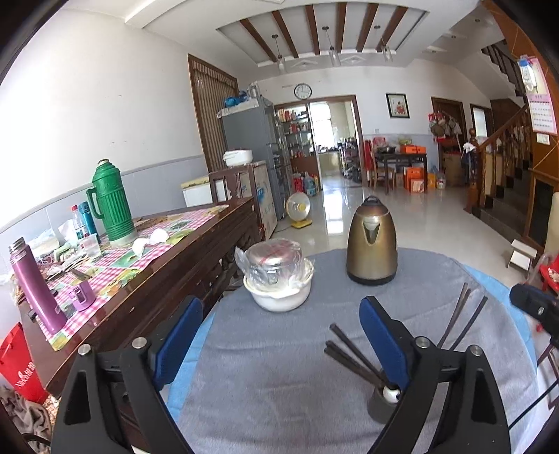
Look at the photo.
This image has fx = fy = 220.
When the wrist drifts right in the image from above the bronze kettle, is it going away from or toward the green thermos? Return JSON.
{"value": "away from"}

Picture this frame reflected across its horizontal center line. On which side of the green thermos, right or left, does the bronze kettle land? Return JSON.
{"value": "right"}

